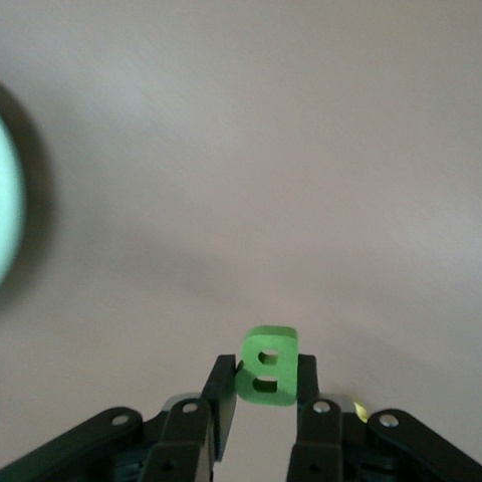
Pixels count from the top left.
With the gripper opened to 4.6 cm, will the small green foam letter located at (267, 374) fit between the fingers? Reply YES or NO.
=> YES
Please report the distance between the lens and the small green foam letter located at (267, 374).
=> about 5.9 in
